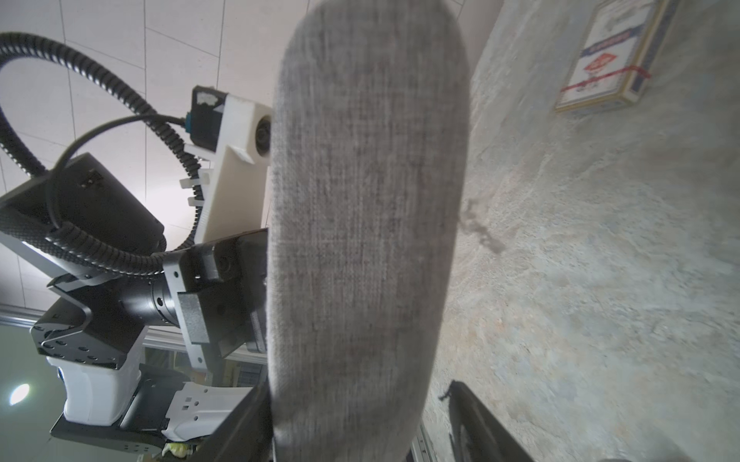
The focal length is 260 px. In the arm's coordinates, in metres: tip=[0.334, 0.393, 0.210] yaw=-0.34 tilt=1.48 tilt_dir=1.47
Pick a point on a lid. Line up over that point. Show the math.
Lid: at (360, 220)
Spot straight below the gripper: (697, 451)
Error right in the picture ≈ 0.062 m (measured in the arm's xy plane; from this camera angle, the point appears left of the landing spot)
Error up in the picture ≈ 0.009 m
Picture right, in the arm's axes = (cos(yaw), sin(yaw)) = (cos(-0.34), sin(-0.34)) = (0.943, -0.333)
Picture up, in the arm's axes = (-sin(yaw), cos(yaw)) = (0.333, 0.943)
Move = error right × picture right + error up × picture up = 0.062 × (0.943, -0.333) + 0.009 × (0.333, 0.943) = (0.061, -0.012) m
Goal = tip + move = (0.334, 0.393) + (0.061, -0.012) = (0.395, 0.381) m
Length of the move = √(0.061² + (-0.012)²) = 0.062 m
Lined up before moving (within 0.02 m)? 0.062 ≥ 0.02, so no
